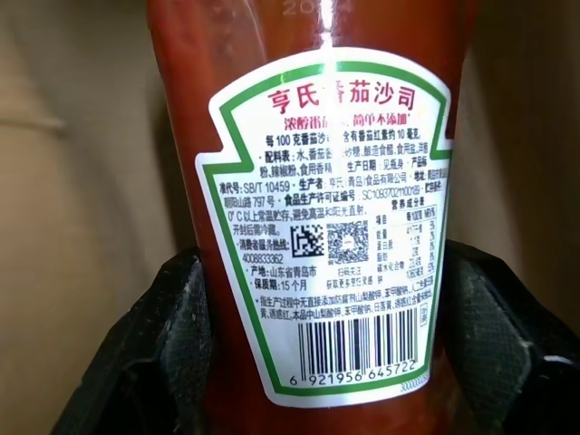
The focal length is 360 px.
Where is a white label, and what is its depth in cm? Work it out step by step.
Position in the image: (324, 185)
Edge pixels: (320, 50), (331, 406)
Apparent span = sqrt((331 - 320)^2 + (406 - 50)^2) = 356 px
Physical span: about 6.7 cm
Depth = focal length * physical span / apparent span = 360 * 6.7 / 356 = 6.8 cm
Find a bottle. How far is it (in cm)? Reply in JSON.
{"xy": [313, 108], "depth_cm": 6.2}
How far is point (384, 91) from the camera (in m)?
0.064
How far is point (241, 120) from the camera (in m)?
0.064
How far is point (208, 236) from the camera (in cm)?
7.2
